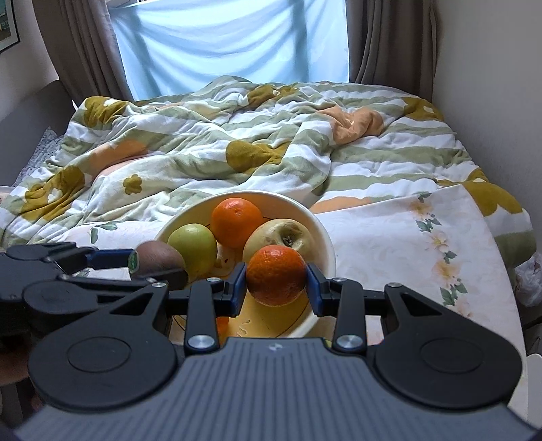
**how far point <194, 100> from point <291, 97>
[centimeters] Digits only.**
42.4

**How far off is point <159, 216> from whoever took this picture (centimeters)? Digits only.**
59.1

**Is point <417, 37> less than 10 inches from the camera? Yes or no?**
no

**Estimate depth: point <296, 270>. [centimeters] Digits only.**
12.4

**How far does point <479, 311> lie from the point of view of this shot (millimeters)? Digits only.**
186

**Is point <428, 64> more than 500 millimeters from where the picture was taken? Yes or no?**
yes

